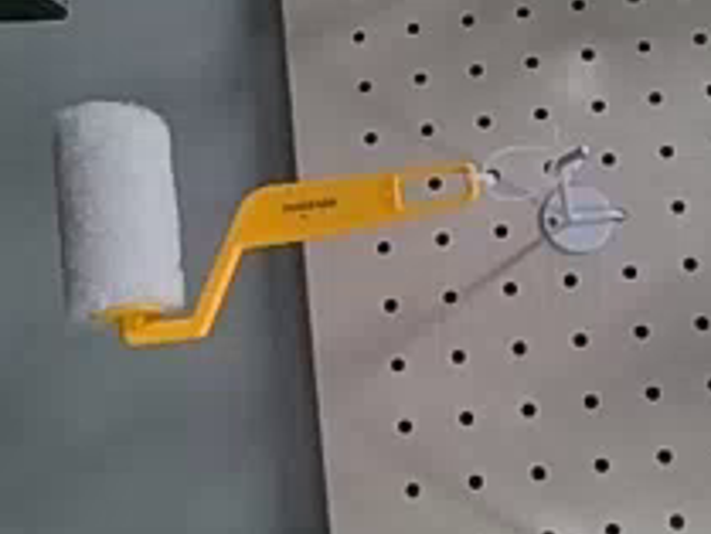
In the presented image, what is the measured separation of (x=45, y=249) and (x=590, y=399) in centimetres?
30.2

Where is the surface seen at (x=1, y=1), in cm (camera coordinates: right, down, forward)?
(-5.9, -4.4, 12.9)

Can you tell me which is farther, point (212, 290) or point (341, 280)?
point (341, 280)

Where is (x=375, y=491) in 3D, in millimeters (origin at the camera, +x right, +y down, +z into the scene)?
(10, 103, 335)

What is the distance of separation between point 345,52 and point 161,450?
0.228 m

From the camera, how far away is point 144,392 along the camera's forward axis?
395 millimetres

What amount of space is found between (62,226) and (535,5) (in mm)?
255

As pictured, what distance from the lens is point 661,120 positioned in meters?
0.355

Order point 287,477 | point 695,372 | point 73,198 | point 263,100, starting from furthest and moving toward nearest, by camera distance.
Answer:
1. point 263,100
2. point 287,477
3. point 695,372
4. point 73,198

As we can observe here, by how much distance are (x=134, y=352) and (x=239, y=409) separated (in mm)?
66

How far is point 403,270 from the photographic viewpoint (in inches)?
14.07

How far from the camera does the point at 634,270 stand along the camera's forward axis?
0.342 meters

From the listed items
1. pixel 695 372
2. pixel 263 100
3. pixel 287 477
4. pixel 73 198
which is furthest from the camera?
pixel 263 100

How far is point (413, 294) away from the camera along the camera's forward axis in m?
0.354

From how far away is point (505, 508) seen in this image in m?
0.325

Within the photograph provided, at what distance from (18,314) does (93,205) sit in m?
0.178

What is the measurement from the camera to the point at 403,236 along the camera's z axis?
0.361m

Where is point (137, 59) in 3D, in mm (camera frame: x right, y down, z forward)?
(-124, -120, 440)

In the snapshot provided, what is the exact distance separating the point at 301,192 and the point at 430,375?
0.113m

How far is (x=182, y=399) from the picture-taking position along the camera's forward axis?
0.391m

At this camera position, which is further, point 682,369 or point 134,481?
point 134,481

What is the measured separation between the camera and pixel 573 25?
37.4cm

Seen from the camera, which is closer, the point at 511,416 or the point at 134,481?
the point at 511,416
